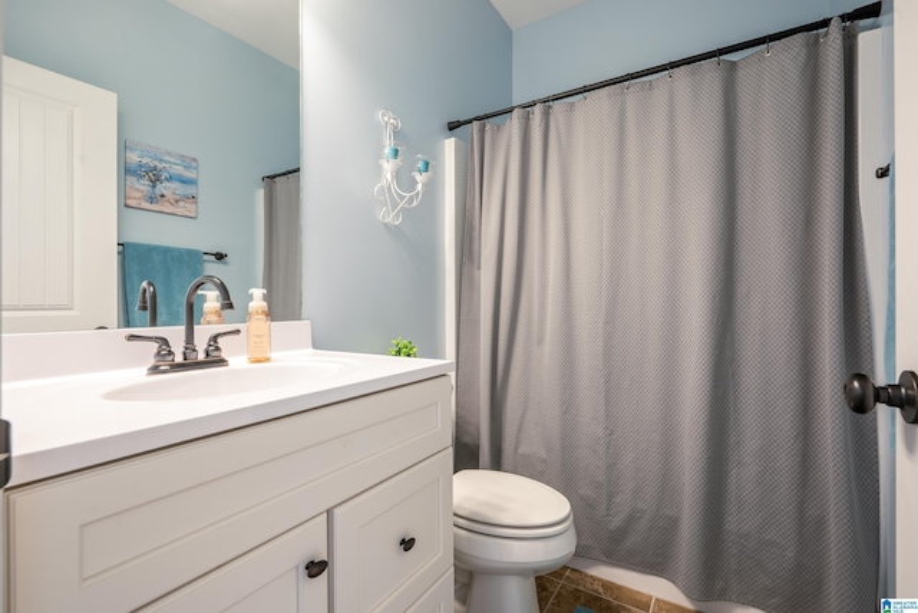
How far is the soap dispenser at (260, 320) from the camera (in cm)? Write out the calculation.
Endpoints: (258, 287), (259, 363)
Physical size ≈ 18.8 cm
Size in pixels = √((259 − 258)² + (363 − 287)²) = 76 px
Focal length ≈ 440 px
Depth = focal length × physical size ÷ size in pixels = 440 × 18.8 ÷ 76 = 108.8 cm
